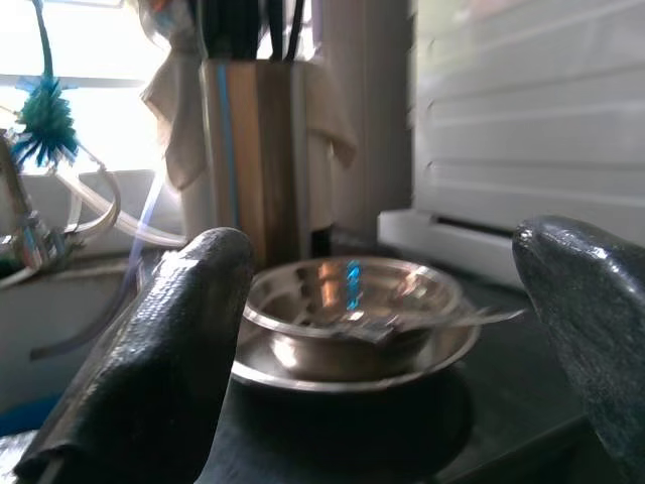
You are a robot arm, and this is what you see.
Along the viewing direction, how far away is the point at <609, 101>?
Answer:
It's about 14.2 inches away.
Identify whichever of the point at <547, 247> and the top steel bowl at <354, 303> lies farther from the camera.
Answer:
I think the top steel bowl at <354, 303>.
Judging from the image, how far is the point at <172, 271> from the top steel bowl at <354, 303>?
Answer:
Around 9.5 inches.
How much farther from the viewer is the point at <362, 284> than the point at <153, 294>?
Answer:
Looks like 9.5 inches.
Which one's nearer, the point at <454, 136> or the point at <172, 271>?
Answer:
Going with the point at <172, 271>.
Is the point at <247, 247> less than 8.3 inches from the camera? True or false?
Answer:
true
